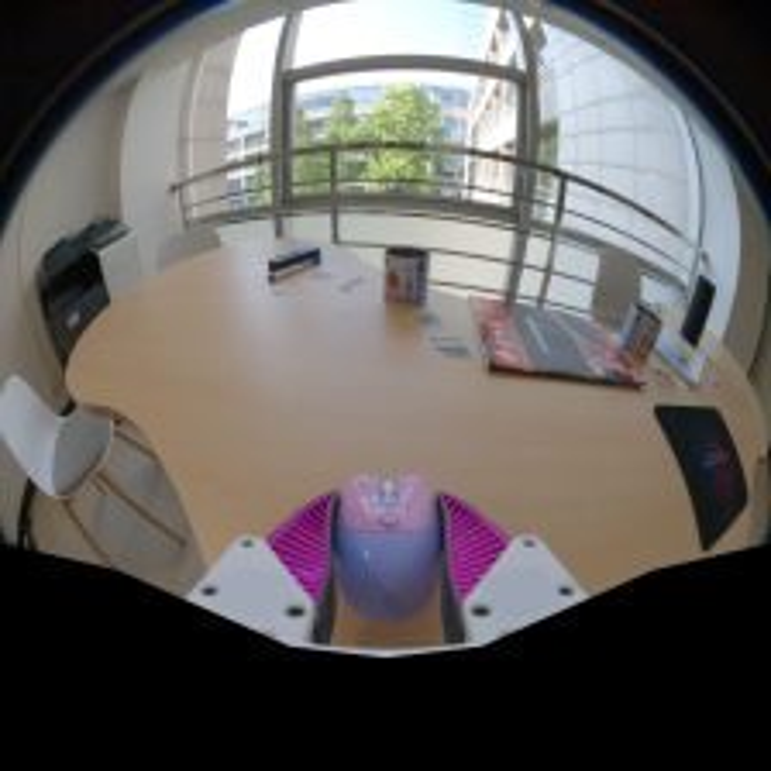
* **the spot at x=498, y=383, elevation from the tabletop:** 0 mm.
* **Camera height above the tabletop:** 215 mm.
